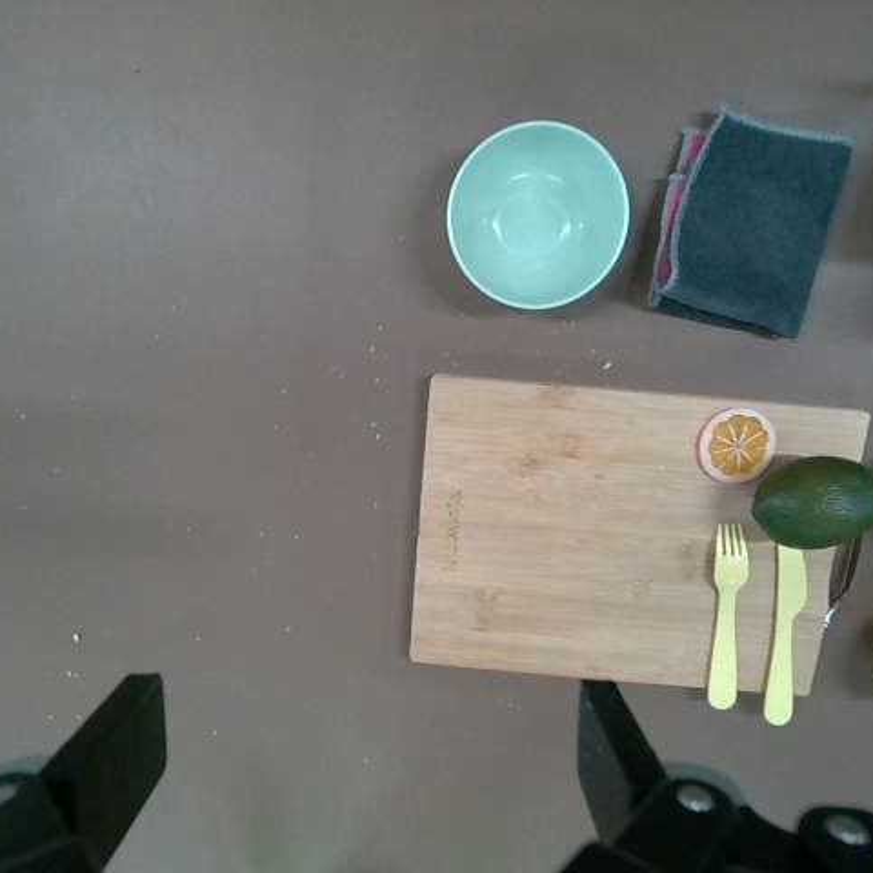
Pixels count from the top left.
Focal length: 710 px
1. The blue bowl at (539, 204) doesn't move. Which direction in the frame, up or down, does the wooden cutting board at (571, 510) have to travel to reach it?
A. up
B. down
A. up
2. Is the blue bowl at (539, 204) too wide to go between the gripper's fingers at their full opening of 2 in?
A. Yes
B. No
A. Yes
